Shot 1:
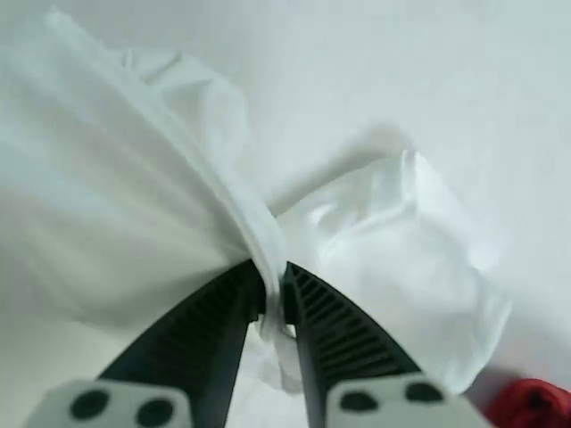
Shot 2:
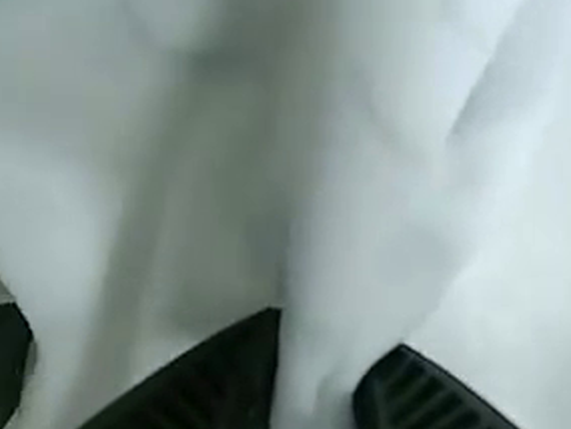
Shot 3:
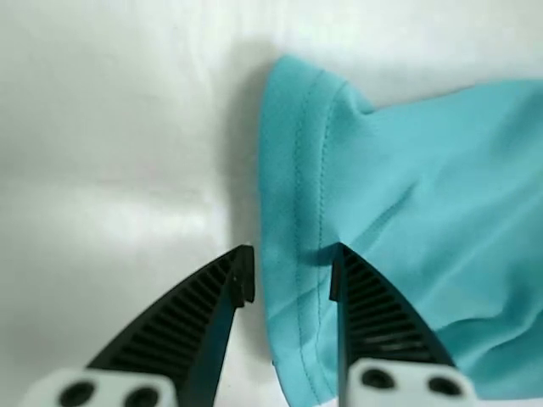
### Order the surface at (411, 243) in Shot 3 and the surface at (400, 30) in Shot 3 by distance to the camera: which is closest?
The surface at (400, 30) in Shot 3

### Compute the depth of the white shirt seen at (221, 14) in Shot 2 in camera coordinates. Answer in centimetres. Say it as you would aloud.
Fifteen centimetres

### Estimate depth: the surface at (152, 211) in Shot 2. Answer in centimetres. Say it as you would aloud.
Sixteen centimetres

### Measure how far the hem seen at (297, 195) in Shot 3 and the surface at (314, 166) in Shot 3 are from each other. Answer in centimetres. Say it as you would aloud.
One centimetre

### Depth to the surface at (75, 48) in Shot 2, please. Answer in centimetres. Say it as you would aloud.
Fifteen centimetres

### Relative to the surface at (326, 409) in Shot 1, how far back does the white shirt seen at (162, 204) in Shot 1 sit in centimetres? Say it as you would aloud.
Six centimetres

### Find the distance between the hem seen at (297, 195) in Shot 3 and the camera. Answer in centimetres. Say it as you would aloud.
Thirteen centimetres

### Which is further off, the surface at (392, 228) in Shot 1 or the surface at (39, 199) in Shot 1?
The surface at (392, 228) in Shot 1

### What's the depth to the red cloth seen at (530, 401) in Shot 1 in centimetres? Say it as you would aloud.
Seventeen centimetres

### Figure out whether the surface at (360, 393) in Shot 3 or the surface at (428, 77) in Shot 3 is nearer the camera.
The surface at (360, 393) in Shot 3

